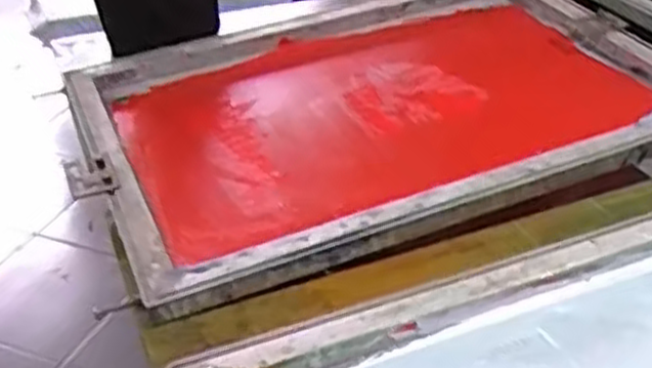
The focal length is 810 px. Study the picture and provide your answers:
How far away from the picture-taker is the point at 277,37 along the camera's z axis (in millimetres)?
1265

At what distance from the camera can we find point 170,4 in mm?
1273

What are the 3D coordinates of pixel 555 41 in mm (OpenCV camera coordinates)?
(332, -206, 1171)

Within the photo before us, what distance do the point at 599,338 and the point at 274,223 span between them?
0.353 m

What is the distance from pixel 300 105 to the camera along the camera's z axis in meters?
1.075

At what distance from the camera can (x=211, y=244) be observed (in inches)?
33.57

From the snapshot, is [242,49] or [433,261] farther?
[242,49]

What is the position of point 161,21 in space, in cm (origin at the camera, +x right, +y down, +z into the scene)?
(-25.5, -25.2, 127.7)

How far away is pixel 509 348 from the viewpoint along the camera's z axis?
0.692 metres

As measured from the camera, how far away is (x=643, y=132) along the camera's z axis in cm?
91.8

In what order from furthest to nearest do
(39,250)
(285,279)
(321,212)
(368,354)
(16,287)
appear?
(39,250) > (16,287) > (321,212) > (285,279) > (368,354)

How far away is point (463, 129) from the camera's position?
40.28 inches

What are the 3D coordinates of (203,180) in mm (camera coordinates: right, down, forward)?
(-147, -3, 974)

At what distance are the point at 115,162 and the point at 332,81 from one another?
1.083 ft

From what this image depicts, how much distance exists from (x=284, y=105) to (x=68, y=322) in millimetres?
1336

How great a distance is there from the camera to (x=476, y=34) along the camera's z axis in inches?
48.19

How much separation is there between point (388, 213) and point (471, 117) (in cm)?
28.2

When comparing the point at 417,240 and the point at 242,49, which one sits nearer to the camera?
the point at 417,240

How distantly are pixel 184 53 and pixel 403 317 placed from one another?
0.687 metres

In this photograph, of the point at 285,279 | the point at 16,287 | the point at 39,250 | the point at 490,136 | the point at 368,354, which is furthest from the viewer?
the point at 39,250

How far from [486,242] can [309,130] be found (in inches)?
11.66

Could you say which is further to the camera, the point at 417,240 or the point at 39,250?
the point at 39,250

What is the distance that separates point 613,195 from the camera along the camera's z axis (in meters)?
0.917
